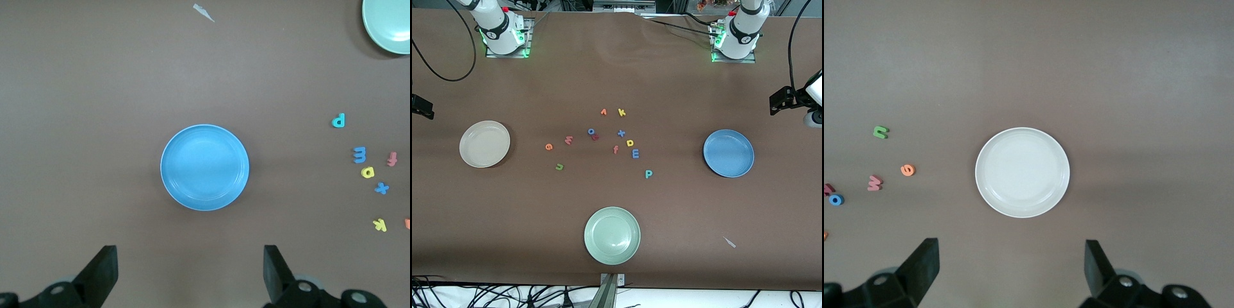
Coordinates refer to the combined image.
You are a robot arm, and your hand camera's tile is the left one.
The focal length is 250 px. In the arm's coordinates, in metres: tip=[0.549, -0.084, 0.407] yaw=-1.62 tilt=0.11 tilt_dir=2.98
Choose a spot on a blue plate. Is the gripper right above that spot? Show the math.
Blue plate: pixel (205, 167)
Going straight down, the gripper lands at: (204, 148)
Offset right in the image ≈ 0.001 m
Offset up in the image ≈ -0.043 m
Image right, in the arm's axes = (cos(yaw), sin(yaw)) = (cos(-1.62), sin(-1.62)) = (-0.049, -0.999)
Image up, in the arm's axes = (-sin(yaw), cos(yaw)) = (0.999, -0.049)
Move = offset right · image right + offset up · image up = 0.001 · (-0.049, -0.999) + (-0.043) · (0.999, -0.049) = (-0.043, 0.001) m
New position = tip + move = (0.549, -0.084) + (-0.043, 0.001) = (0.506, -0.083) m
Distance to move = √((-0.043)² + 0.001²) = 0.043 m
Lined up (within 0.02 m)? 0.043 ≥ 0.02, so no
